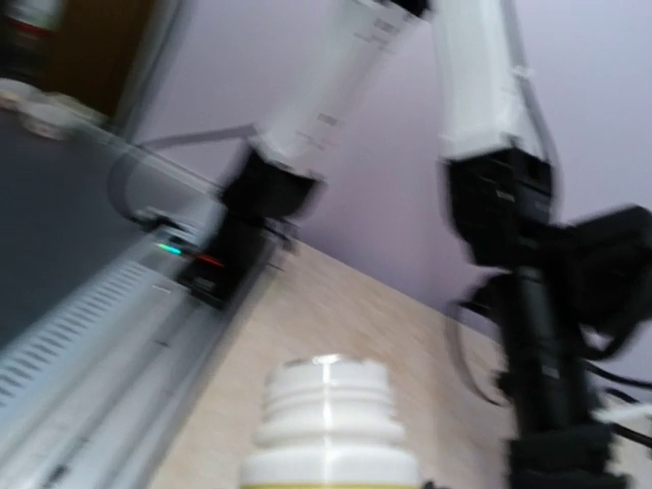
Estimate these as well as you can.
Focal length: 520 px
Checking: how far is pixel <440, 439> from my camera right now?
It's 50 cm away.
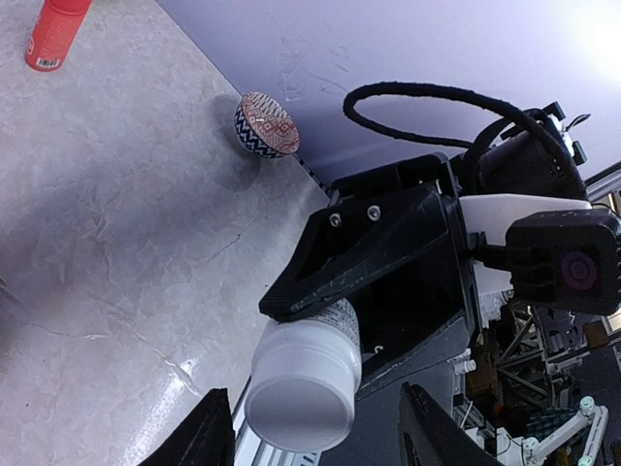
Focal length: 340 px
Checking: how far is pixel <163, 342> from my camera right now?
It's 29 cm away.
